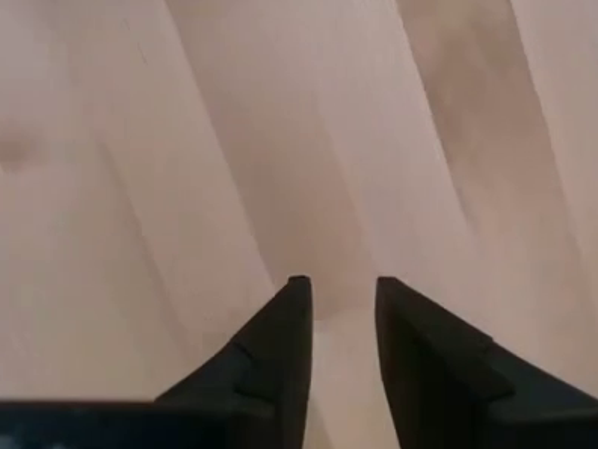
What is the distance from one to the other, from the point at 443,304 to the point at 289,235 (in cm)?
8.1

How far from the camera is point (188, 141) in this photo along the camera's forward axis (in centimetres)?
21.6

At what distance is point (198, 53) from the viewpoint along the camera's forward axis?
8.29 inches

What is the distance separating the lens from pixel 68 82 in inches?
8.27

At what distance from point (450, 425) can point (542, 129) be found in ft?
0.63

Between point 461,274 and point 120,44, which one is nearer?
point 120,44

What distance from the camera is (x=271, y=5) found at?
0.685ft

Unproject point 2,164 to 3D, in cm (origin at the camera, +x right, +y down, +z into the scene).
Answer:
(-13.1, -2.7, 21.5)

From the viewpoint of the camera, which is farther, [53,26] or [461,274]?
[461,274]

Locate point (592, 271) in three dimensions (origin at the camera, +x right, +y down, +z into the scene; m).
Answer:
(0.142, 0.023, 0.236)

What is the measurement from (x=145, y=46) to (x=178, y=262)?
96mm

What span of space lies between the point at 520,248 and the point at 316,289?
0.10m

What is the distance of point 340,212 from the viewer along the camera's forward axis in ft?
0.74

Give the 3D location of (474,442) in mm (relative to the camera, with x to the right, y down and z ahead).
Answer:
(23, 28, 63)

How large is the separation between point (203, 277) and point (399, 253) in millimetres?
92

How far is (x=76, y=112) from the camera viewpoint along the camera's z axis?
212mm

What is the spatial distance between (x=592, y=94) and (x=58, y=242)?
252 millimetres

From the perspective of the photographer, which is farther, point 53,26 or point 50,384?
point 50,384

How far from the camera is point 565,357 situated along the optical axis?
24.2 centimetres

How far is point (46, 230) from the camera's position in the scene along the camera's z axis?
0.722 feet

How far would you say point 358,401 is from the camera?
24.0 centimetres
